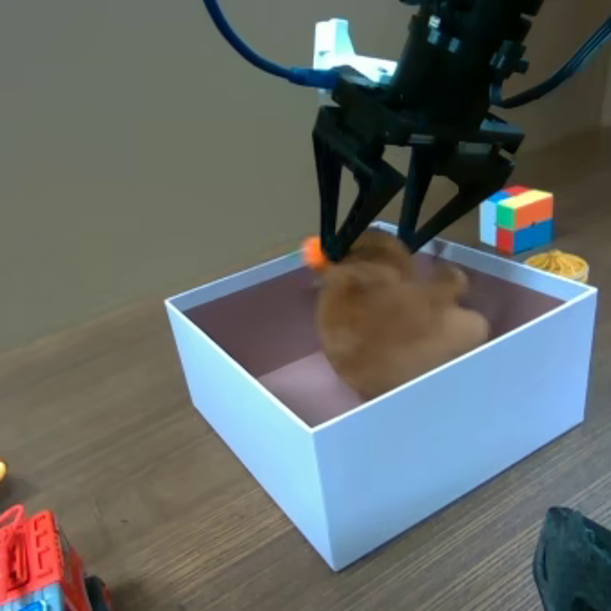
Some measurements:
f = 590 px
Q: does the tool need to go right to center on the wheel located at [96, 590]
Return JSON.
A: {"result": false}
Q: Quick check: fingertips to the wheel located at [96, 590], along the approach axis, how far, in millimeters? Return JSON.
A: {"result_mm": 123}
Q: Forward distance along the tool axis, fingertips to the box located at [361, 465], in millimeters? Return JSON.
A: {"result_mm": 147}
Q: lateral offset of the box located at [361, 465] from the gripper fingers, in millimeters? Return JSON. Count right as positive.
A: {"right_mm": 49}
